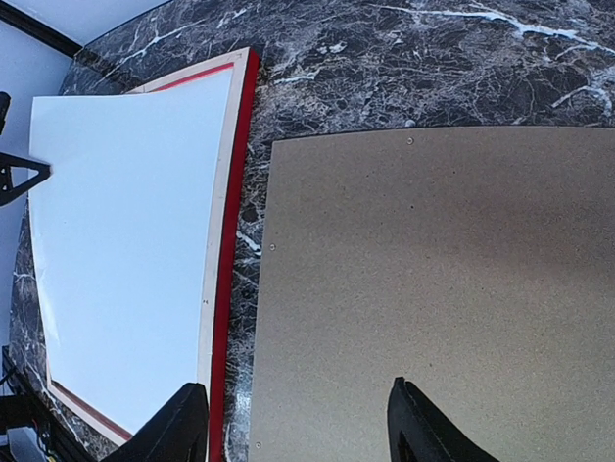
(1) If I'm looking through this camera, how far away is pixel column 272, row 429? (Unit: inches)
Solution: 9.4 in, roughly.
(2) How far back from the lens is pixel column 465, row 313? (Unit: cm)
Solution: Around 20.1 cm.
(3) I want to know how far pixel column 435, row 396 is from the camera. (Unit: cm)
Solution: Its depth is about 19.7 cm.
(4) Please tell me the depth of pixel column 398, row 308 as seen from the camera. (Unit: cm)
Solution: It's 22.0 cm away.
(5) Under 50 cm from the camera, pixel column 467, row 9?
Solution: yes
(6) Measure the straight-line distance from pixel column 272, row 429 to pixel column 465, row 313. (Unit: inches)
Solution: approx 6.8 in
